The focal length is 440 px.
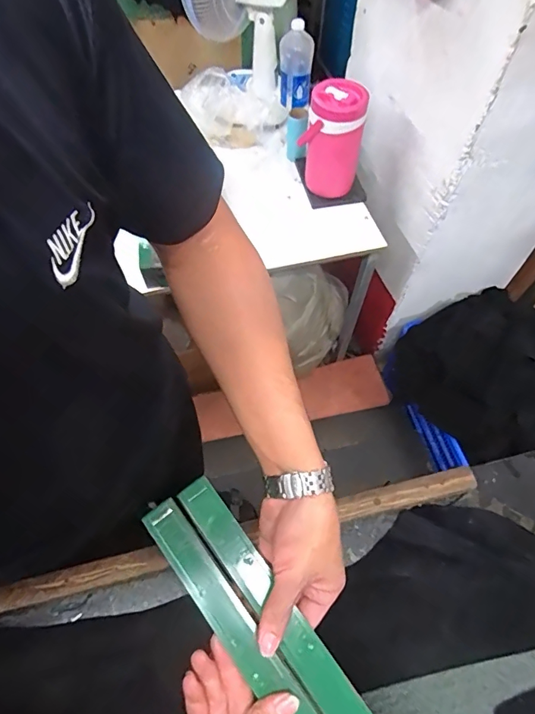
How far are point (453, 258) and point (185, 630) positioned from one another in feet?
4.08

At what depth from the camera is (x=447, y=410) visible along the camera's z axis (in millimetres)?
1473

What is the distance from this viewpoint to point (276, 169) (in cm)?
132.9

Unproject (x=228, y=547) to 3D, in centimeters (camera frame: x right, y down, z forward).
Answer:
(-3.5, 17.2, 40.0)

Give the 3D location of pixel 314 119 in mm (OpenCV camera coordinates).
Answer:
(111, -558, 1041)

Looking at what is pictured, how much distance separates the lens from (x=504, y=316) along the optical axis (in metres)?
1.51

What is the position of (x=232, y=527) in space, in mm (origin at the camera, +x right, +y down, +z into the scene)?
(-32, 156, 407)

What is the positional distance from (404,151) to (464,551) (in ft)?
3.54

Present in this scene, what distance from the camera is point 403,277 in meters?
1.41

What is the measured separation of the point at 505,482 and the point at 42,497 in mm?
516

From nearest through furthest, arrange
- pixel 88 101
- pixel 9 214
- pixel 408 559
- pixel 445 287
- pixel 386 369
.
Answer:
pixel 9 214
pixel 88 101
pixel 408 559
pixel 445 287
pixel 386 369

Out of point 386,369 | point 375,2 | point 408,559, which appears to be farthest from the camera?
point 386,369

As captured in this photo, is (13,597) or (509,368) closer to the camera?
(13,597)

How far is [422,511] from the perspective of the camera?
20.80 inches

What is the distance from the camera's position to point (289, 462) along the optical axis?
37.5 cm

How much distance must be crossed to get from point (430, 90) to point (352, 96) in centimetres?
20.4

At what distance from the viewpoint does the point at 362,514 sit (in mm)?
518

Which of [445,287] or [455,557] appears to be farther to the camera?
[445,287]

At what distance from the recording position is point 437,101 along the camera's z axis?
1.05m

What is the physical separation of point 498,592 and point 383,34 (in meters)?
1.27

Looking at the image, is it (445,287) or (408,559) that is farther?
(445,287)

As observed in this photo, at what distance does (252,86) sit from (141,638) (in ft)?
4.66

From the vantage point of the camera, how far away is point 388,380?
5.539ft
